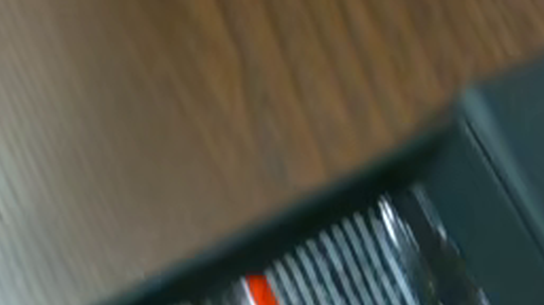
what is distance of pixel column 407, row 106 to the camera
Report lengths in mm. 249
distance from camera to pixel column 483, row 272 in mm? 208
Give me the depth of pixel column 274, row 51. Report lengths in mm. 251
At what distance from the camera does pixel column 37, row 15 appear in mm? 250
Please tell me the depth of pixel column 30, row 151 as seen from the camera. Report lengths in mm. 241
Compute the depth of pixel column 11, row 83 in camera coordinates. Report lengths in mm. 246
